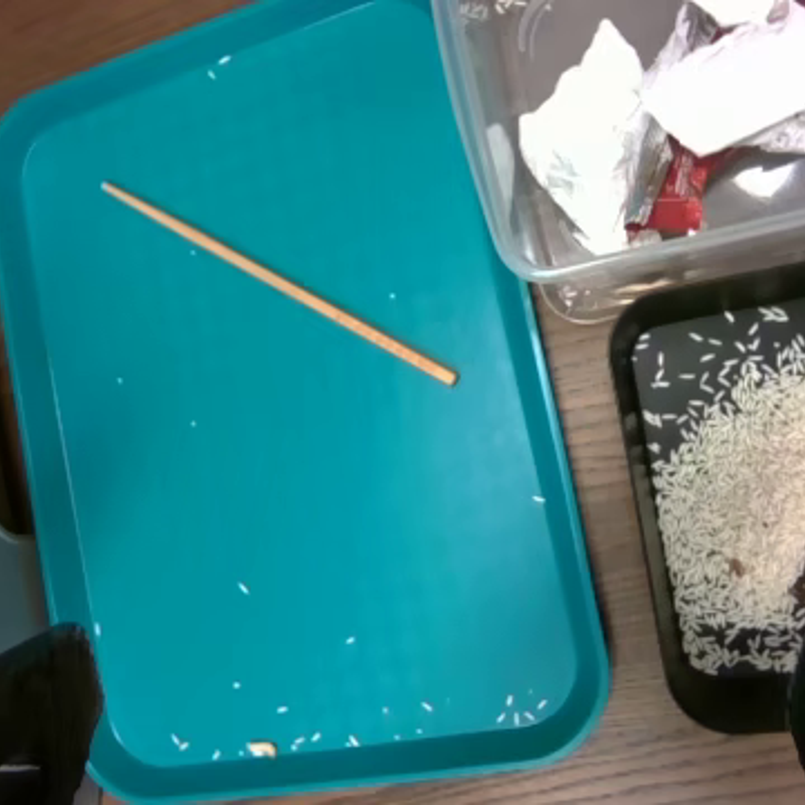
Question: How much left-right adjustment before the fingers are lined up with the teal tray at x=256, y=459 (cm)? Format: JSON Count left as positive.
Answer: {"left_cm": 10.3}

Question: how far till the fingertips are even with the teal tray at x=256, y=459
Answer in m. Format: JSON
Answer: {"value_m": 0.275}

